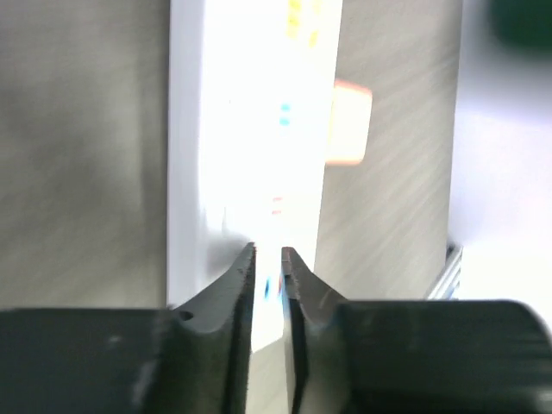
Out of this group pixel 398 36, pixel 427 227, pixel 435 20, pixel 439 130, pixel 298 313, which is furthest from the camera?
pixel 427 227

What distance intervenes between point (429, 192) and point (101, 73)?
0.359m

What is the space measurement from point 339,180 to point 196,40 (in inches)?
6.07

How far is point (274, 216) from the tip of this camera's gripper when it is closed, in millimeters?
18

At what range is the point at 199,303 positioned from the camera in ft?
0.271

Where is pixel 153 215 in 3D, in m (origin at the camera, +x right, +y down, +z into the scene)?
(-0.054, 0.003, 0.149)

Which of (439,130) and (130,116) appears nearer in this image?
(130,116)

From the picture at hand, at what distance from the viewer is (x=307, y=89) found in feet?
0.516

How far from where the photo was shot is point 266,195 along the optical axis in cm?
15.2

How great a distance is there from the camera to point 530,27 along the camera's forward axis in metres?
0.367

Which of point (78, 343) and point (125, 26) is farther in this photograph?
point (125, 26)

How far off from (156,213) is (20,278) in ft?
0.177

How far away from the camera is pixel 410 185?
34.5cm

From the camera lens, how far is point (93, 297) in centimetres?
13.8

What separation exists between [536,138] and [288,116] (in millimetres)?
416

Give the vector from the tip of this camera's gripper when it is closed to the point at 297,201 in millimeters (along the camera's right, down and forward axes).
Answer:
(13, -22, 19)

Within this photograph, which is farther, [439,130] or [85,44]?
[439,130]

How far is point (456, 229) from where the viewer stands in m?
0.554

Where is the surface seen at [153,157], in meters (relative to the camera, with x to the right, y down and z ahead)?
(-0.052, -0.022, 0.143)

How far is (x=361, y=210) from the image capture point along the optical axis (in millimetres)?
283

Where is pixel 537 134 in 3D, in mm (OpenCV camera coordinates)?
(322, -92, 413)

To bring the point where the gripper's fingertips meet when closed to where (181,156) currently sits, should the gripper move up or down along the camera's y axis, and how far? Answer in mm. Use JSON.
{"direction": "up", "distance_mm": 39}

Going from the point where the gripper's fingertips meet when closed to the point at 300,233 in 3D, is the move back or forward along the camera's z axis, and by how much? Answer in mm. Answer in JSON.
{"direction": "forward", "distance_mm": 26}

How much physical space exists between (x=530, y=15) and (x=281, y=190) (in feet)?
1.293

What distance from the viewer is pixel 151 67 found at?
0.134 metres

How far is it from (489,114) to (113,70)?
464 mm

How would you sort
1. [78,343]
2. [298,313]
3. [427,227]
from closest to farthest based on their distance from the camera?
[78,343] → [298,313] → [427,227]
